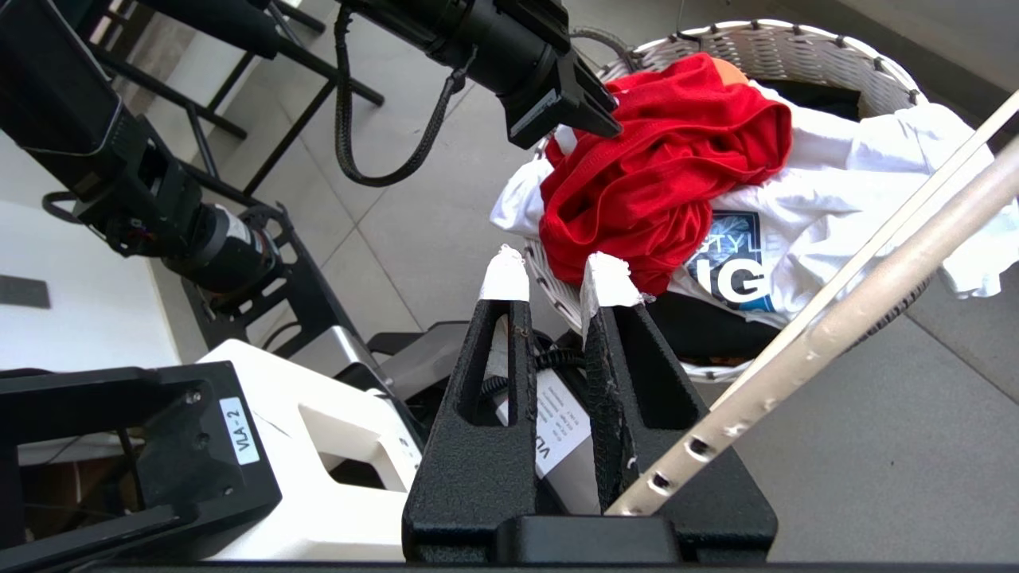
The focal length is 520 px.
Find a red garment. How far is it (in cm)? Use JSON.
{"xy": [705, 140], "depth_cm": 42.8}
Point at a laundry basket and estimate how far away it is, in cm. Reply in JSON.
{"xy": [780, 50], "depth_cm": 49.2}
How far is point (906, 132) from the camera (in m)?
0.386
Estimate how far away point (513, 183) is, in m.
0.593
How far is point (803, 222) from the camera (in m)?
0.430
